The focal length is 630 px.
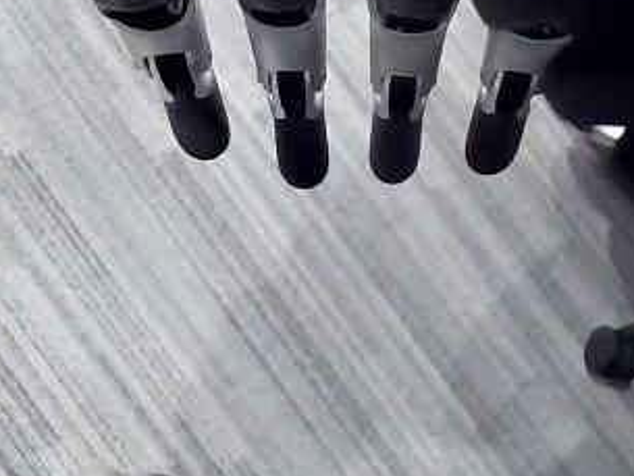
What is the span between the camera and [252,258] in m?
0.628

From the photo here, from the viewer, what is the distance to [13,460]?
0.544 meters

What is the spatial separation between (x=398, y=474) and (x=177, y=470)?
0.654 ft

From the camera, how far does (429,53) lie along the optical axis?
0.472ft

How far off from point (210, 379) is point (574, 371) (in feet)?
1.276

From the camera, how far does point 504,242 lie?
692 mm

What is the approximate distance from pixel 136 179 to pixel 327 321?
0.730 ft

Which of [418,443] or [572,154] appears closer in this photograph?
[418,443]

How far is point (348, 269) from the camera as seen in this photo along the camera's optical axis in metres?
0.645

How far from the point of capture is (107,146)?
0.632m

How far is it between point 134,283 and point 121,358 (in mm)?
67

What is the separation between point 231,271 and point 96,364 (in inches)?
5.42

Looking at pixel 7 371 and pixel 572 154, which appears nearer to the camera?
pixel 7 371

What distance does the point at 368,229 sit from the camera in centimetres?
66.3

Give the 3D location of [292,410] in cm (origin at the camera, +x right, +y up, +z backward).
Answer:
(-2.2, -16.1, -59.4)

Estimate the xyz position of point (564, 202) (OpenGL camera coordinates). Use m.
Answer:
(0.299, 0.044, -0.725)

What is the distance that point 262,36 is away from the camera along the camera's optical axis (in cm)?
12.8

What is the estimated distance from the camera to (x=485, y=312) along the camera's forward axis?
0.662 metres

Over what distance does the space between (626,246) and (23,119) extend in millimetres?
658

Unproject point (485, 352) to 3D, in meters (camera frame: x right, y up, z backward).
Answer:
(0.179, -0.123, -0.649)

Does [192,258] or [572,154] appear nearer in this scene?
[192,258]
